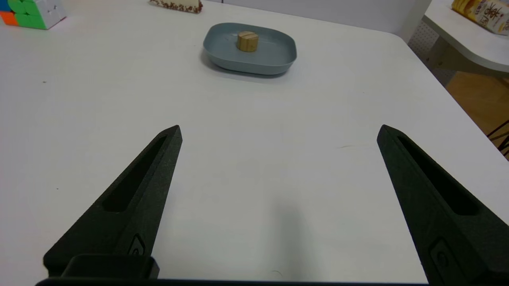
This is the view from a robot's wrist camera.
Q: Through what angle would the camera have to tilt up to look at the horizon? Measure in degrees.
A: About 44 degrees
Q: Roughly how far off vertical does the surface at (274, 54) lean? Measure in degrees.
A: About 87 degrees
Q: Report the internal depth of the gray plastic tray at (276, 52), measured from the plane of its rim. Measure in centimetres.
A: About 2.0 centimetres
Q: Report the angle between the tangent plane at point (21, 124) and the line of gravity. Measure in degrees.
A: About 90 degrees
